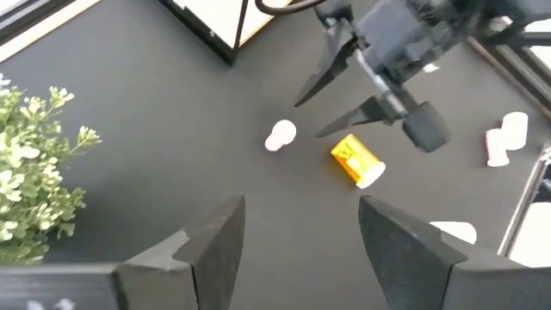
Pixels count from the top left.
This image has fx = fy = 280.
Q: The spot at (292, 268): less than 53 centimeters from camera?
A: Yes
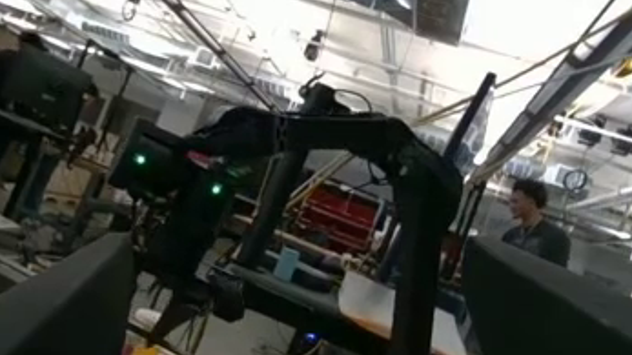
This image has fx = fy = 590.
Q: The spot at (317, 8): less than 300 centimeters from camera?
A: No
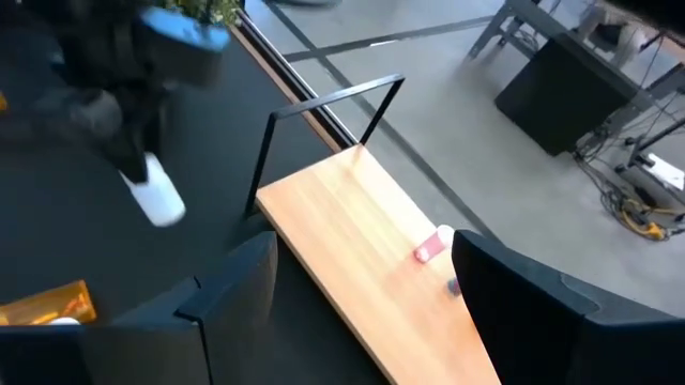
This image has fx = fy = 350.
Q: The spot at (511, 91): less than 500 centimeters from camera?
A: Yes
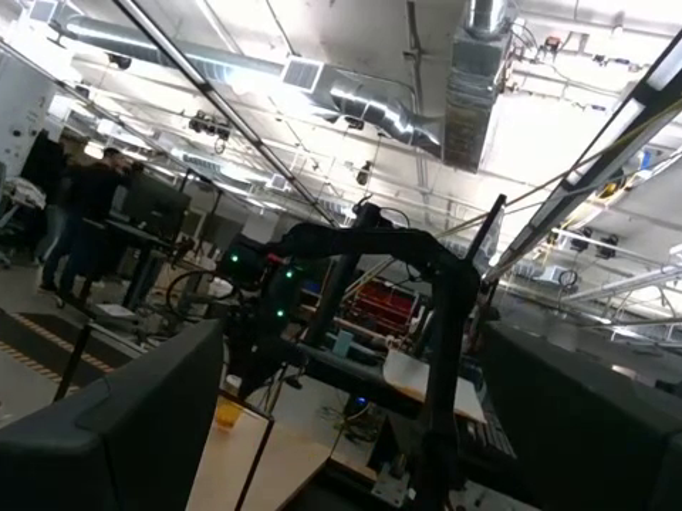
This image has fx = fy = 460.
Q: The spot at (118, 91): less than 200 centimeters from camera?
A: No
